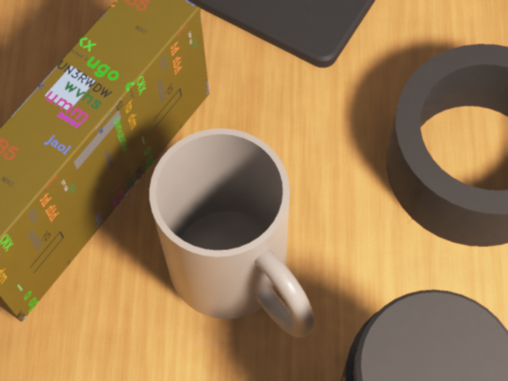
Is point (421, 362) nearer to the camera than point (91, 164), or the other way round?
Point (421, 362) is nearer the lens.
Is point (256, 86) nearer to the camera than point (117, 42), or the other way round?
Point (117, 42) is nearer the lens.
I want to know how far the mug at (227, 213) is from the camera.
I'd estimate 558 mm.
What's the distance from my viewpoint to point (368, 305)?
Roughly 539 mm from the viewpoint.
